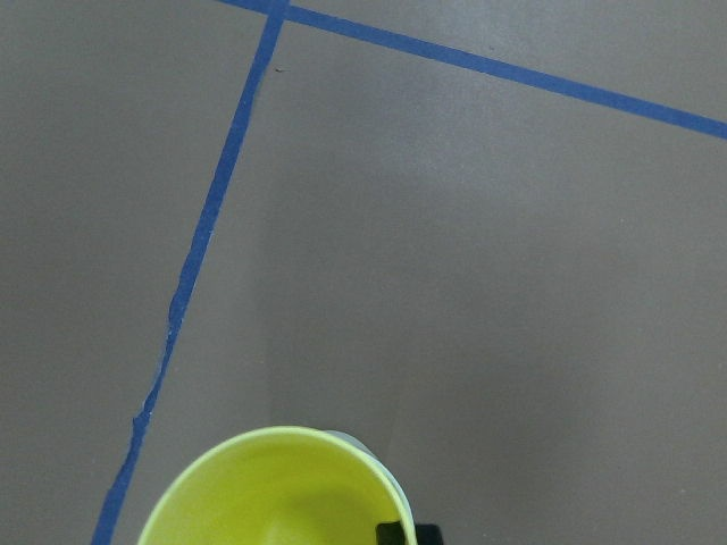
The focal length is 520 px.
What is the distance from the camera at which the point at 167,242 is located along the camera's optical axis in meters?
0.310

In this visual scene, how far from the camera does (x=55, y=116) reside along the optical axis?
1.038 feet

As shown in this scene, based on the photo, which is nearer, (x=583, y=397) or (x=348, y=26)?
(x=583, y=397)

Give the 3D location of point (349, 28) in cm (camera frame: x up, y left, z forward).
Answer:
(15.1, 0.9, 32.8)

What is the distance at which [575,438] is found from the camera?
0.996 feet

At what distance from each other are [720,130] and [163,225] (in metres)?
0.349

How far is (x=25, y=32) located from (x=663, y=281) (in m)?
0.419

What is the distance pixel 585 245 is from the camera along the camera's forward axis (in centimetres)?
31.7

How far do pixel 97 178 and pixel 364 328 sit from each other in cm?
18.3

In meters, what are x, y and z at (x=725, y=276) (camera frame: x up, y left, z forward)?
(-0.004, -0.220, 0.317)

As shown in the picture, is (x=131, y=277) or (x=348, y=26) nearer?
(x=131, y=277)

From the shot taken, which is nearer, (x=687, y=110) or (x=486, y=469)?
(x=486, y=469)

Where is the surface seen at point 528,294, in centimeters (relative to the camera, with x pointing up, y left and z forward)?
(-1.4, -9.8, 31.2)

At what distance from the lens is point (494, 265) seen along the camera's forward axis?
1.029ft

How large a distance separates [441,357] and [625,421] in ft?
0.374

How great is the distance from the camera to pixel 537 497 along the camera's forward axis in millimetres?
299

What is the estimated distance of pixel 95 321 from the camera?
0.303 m

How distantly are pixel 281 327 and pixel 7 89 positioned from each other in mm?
222

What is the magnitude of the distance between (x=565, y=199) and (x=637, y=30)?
0.123 meters

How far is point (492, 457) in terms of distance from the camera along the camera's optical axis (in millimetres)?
301

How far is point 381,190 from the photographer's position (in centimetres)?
31.7
